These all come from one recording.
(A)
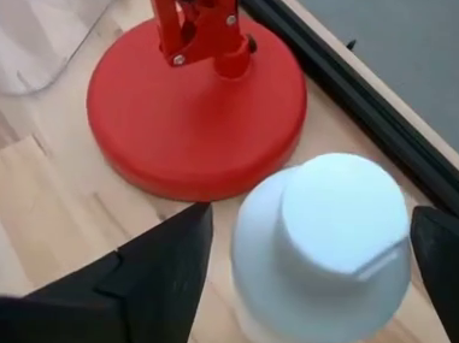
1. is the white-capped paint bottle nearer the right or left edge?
right
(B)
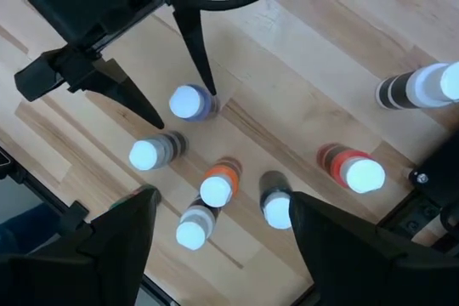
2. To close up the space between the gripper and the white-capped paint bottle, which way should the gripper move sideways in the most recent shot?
left
